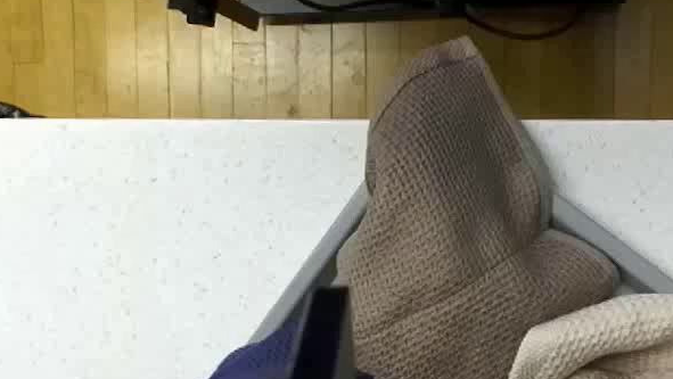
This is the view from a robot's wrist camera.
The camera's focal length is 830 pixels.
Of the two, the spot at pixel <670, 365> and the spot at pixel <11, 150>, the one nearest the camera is the spot at pixel <670, 365>.
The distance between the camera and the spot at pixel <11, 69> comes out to 159 cm.
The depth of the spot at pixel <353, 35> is 144 cm.
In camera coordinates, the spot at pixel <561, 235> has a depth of 49 cm.
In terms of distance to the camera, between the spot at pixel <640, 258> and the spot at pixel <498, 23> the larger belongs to the spot at pixel <498, 23>.
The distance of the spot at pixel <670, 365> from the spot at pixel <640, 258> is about 7 cm.
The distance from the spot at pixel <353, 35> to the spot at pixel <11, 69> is 63 cm.
